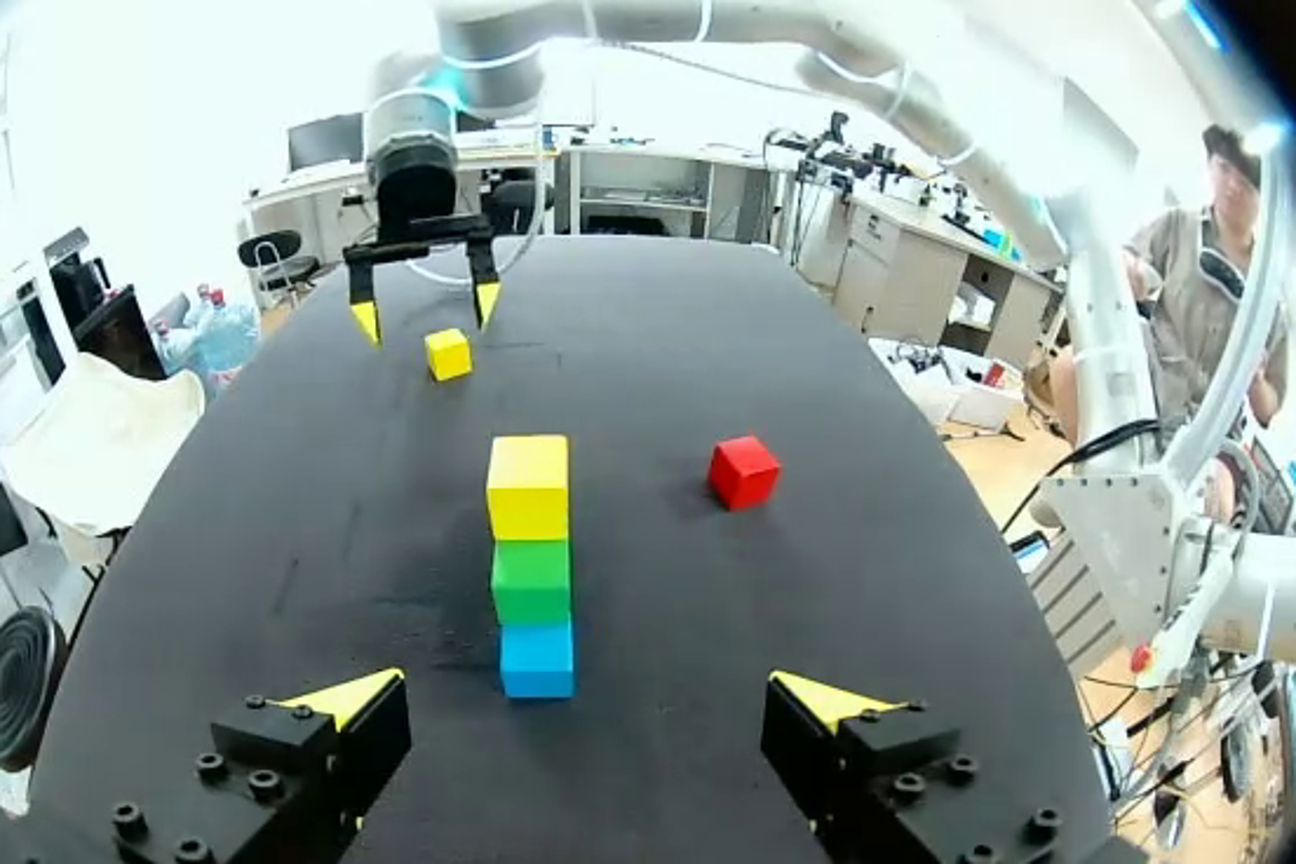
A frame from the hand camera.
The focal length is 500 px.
the yellow cube near <527, 466> distance from viewpoint: 194 mm
the red cube near <740, 475> distance from lens: 279 mm
the yellow cube near <527, 466> physical width: 30 mm
